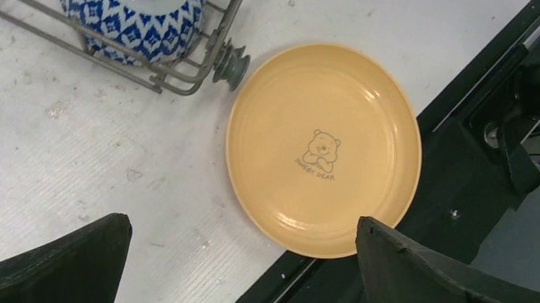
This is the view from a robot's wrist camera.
the small bear drawing horizontal side vs hand: right
finger-to-blue-white bowl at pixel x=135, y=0 gap: 20.6 centimetres
fingertip advance needed to reach the small bear drawing: 17.6 centimetres
